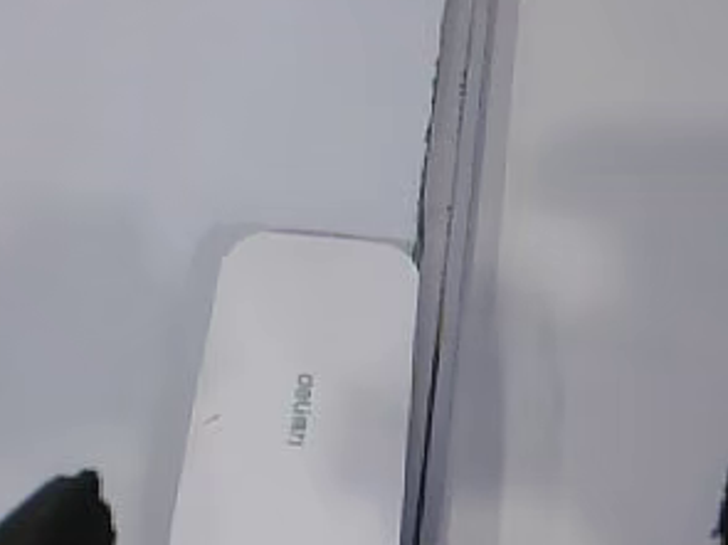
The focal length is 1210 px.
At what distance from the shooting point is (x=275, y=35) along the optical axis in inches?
17.88

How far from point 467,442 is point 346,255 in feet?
0.23

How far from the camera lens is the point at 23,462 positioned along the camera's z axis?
1.175 ft

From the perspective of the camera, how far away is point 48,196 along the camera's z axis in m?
0.41

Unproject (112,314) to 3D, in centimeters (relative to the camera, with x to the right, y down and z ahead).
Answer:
(-7.9, 1.3, 38.6)

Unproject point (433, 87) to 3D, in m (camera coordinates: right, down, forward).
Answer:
(0.025, -0.068, 0.441)

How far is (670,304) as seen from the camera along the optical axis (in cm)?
40.4

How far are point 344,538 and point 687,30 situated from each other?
0.26 metres

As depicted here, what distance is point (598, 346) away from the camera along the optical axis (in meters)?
0.39

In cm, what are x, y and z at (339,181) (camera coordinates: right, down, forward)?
(-0.8, -3.1, 41.6)

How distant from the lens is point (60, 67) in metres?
0.44

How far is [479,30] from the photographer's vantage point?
0.46 meters

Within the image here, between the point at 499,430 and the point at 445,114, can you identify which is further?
the point at 445,114

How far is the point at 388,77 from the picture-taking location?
44.4 centimetres

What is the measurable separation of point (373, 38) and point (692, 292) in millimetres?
151

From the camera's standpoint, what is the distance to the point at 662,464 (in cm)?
37.2

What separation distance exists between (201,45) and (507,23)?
0.12 metres

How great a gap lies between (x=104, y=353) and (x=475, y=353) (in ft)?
0.38

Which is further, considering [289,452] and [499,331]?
[499,331]

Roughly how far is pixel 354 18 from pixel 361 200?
0.09 meters
